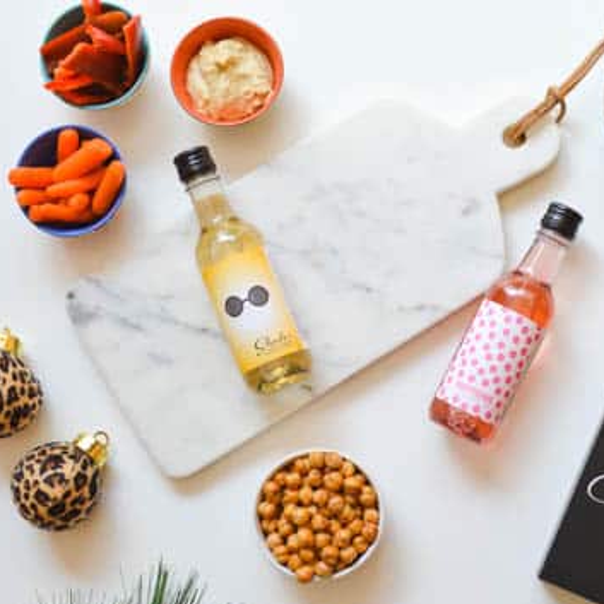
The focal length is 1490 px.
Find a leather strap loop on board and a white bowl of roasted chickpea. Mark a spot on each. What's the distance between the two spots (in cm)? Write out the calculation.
Leather strap loop on board: at (570, 82), depth ≈ 112.1 cm
White bowl of roasted chickpea: at (319, 515), depth ≈ 109.6 cm
Gap in the image plane ≈ 37.3 cm
Depth gap = 112.1 - 109.6 = 2.5 cm
Total distance = √(gap in the image plane² + depth gap²) = √(37.3² + 2.5²) = 37.4 cm
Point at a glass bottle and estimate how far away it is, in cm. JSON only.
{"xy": [242, 283], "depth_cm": 108.1}
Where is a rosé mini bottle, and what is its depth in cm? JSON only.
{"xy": [503, 336], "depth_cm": 108.1}
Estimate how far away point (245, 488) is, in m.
1.136
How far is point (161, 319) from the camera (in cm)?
113.2
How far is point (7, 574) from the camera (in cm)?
113.6
